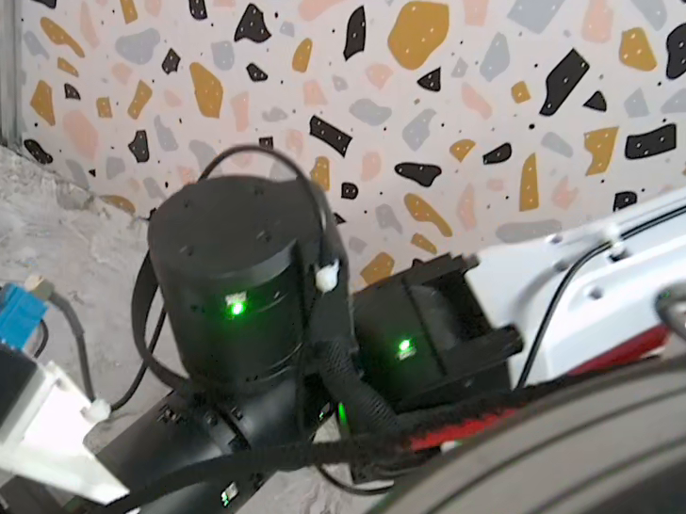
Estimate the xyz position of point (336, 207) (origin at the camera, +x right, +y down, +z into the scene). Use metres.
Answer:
(-0.013, -0.052, 0.791)

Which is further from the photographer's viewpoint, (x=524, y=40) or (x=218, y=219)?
(x=524, y=40)

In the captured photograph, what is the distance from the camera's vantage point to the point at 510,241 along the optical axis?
29.58 inches

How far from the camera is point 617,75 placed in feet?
2.170

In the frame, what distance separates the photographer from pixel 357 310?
0.989 ft

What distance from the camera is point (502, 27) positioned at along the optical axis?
66.9cm

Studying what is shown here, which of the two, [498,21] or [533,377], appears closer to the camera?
[533,377]

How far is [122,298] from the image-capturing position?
2.214 ft

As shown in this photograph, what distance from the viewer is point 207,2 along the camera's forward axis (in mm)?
730

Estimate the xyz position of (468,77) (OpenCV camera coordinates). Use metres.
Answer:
(0.123, -0.167, 0.695)

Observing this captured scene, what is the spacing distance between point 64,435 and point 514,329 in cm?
18.5

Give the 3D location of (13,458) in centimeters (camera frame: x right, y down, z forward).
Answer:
(-10.6, 6.1, 18.7)

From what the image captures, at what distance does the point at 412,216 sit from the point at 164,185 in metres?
0.332

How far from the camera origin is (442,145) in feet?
2.391

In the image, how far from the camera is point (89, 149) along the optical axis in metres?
0.854

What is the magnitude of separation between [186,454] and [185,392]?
0.028 meters

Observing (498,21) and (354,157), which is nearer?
(498,21)

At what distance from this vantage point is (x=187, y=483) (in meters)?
0.234

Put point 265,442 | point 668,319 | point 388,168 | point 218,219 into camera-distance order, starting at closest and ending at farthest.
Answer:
point 668,319 → point 218,219 → point 265,442 → point 388,168

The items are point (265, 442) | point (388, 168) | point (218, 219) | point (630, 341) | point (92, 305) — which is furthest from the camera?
point (388, 168)

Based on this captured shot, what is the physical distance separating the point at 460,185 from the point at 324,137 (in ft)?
0.536

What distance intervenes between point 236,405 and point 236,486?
3.4cm

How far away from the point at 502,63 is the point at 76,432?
1.919 ft
